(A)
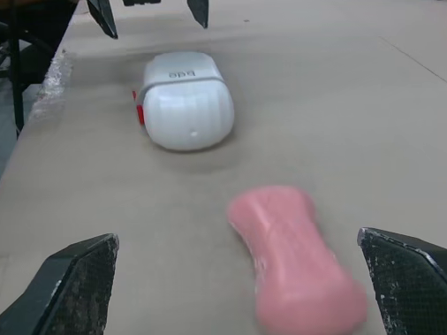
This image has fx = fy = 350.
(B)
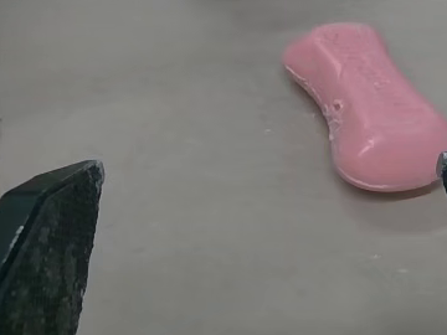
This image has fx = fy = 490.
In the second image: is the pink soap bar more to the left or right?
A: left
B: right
B
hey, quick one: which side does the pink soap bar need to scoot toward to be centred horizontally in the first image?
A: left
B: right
A
